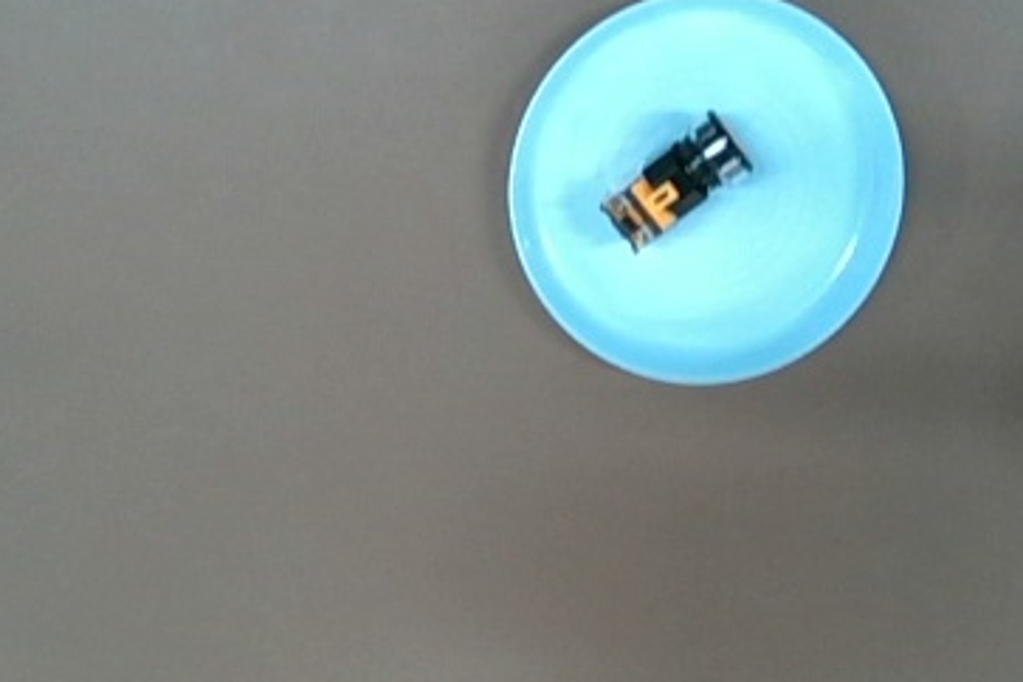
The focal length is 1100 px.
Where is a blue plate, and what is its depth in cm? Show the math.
Position in the image: (759, 274)
Edges: (508, 186), (903, 186)
Span in pixels = 903 - 508 = 395 px
True span ≈ 18.7 cm
Distance = focal length · true span / span in pixels = 1100 · 18.7 / 395 = 52.1 cm
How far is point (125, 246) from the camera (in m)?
0.554
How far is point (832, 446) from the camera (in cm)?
56.9
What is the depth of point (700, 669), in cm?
60.8
